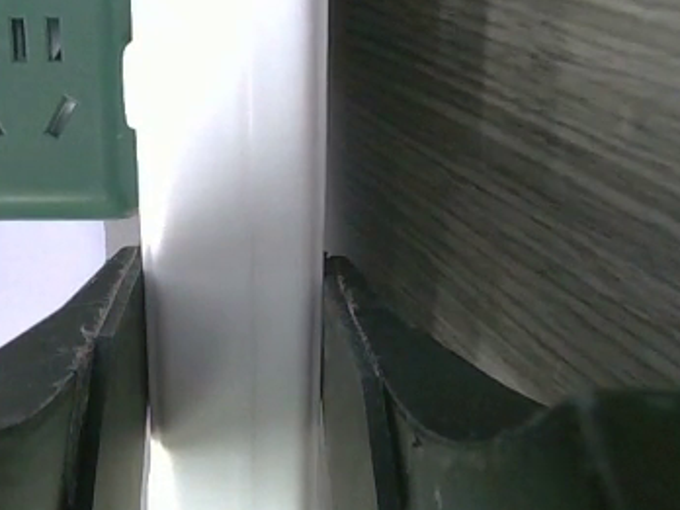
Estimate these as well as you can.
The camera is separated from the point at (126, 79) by 11.4 centimetres.
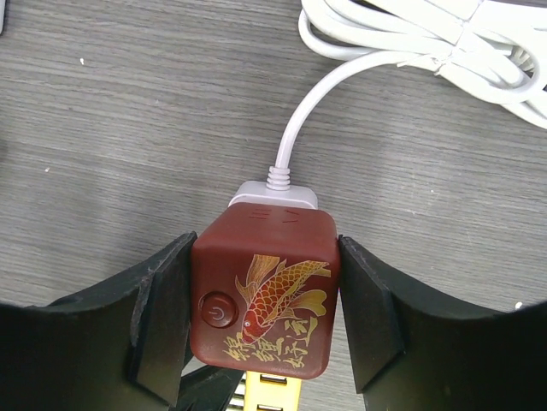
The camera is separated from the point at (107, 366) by 6.7 centimetres.
